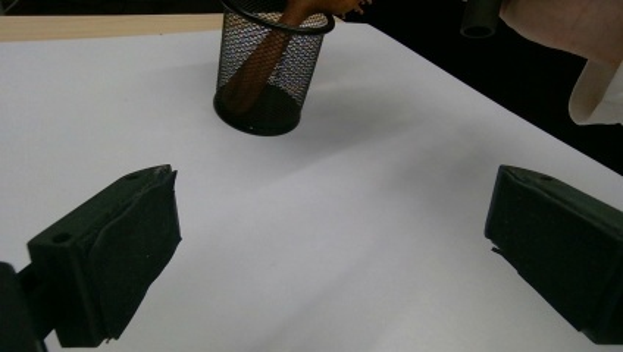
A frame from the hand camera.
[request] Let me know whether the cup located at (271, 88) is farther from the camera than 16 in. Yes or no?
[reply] no
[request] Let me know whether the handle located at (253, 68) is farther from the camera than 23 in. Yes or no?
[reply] no
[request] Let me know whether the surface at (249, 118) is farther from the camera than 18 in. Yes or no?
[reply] no
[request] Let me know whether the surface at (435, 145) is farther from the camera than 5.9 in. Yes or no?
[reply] yes
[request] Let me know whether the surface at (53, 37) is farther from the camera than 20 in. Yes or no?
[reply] no
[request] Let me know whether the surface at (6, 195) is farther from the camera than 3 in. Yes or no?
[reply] yes
